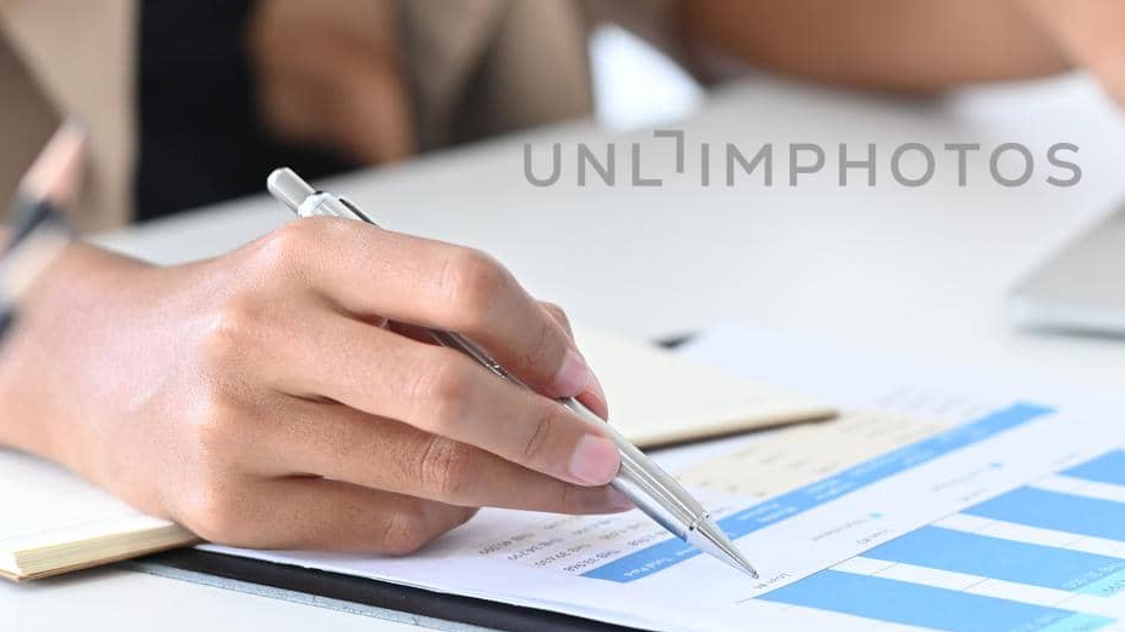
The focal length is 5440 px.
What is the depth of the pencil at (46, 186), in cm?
91.0
